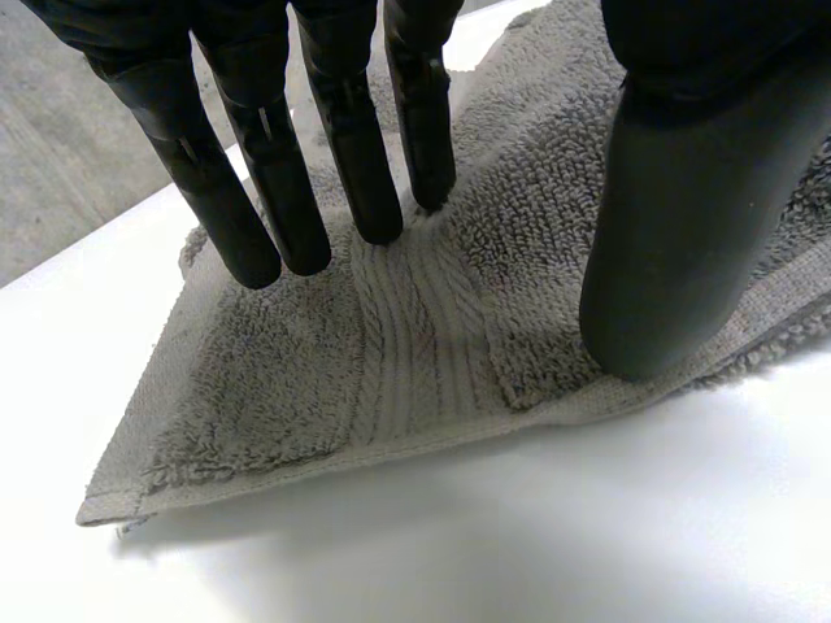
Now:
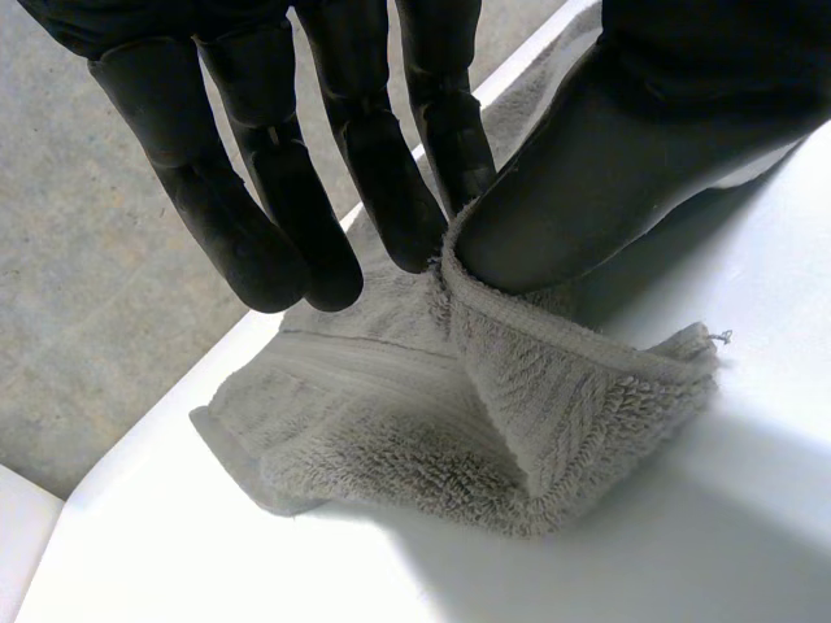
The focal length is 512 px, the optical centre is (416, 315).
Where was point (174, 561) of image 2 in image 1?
out of view
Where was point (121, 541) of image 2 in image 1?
out of view
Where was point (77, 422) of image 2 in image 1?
out of view
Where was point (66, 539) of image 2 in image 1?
out of view
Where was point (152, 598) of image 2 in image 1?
out of view
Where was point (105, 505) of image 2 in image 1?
out of view
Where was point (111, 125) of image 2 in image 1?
out of view
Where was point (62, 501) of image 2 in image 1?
out of view
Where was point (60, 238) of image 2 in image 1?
out of view
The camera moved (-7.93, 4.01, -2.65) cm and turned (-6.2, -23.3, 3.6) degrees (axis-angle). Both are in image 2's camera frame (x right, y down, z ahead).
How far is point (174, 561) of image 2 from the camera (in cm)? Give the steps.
Match in image 1: out of view, so can't triangulate
Estimated depth ≈ 29.8 cm
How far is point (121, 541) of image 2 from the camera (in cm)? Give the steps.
Match in image 1: out of view, so can't triangulate
Estimated depth ≈ 37.2 cm
